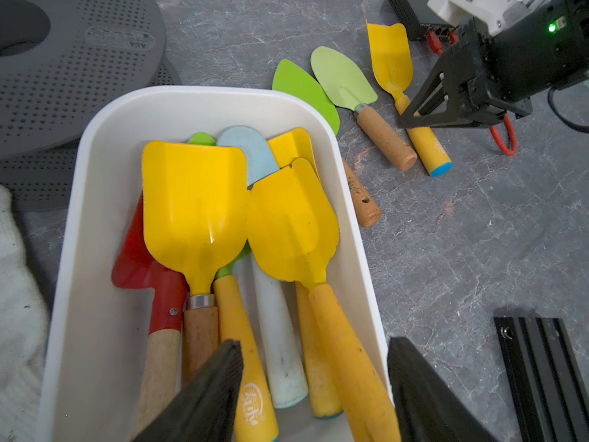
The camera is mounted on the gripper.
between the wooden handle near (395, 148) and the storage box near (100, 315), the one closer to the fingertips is the storage box.
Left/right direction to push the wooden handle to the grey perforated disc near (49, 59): left.
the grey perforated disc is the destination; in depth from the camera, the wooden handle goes closer
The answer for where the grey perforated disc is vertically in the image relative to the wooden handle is up.
